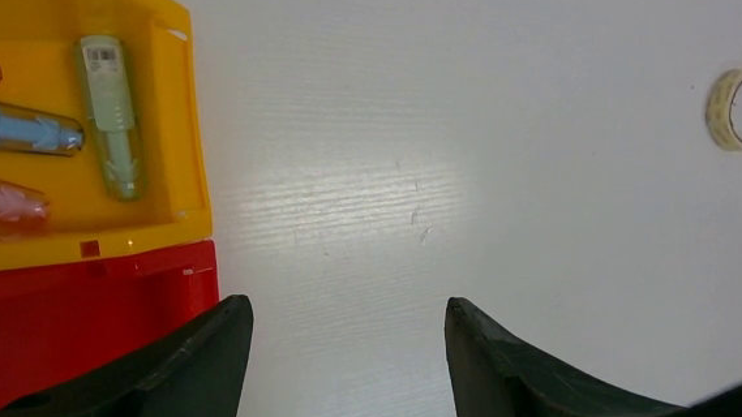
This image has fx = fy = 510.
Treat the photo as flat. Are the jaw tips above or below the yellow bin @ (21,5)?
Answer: below
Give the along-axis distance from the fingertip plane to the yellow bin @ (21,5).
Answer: 13.6 cm
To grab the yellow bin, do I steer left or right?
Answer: left
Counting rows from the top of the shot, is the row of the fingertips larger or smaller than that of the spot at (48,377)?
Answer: smaller
